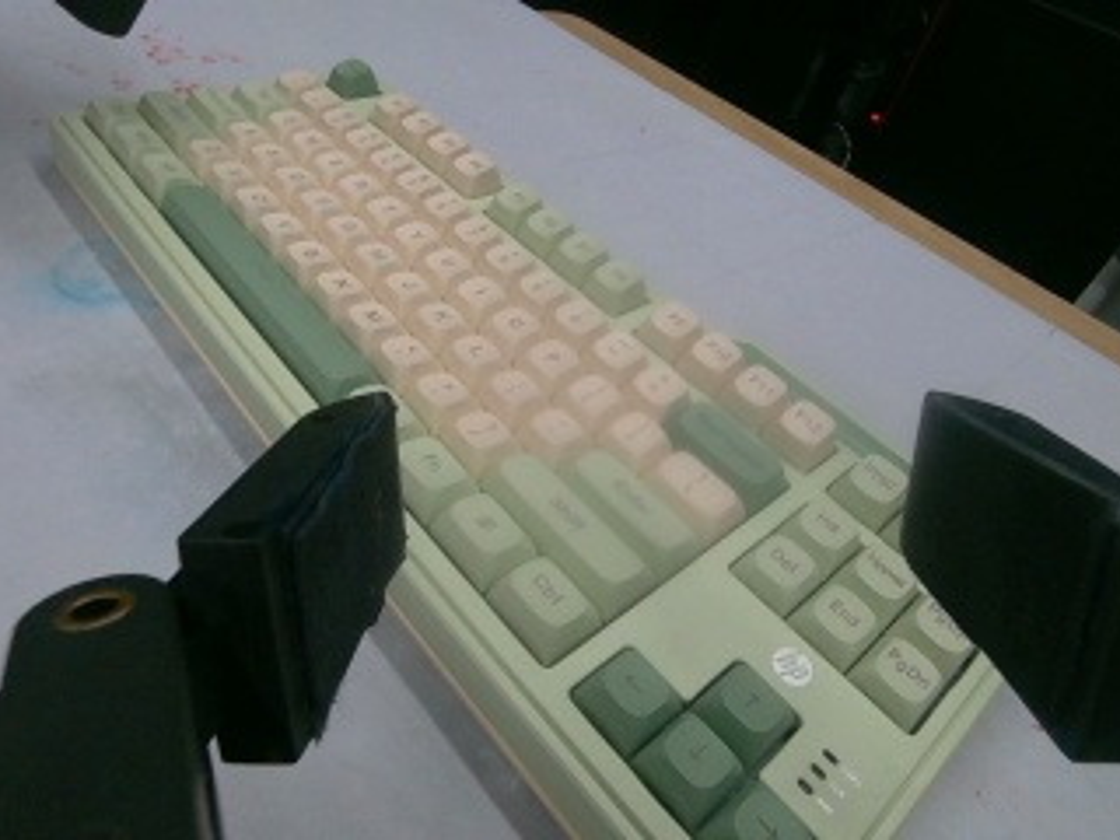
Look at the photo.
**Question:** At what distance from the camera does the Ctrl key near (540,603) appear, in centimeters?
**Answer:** I'd say 17.4 cm.

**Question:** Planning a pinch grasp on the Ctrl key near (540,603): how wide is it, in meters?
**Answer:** Something like 0.021 m.

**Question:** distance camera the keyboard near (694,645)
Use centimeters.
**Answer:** It's about 18.1 cm away.

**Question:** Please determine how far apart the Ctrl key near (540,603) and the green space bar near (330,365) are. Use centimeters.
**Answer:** I get 9.4 cm.

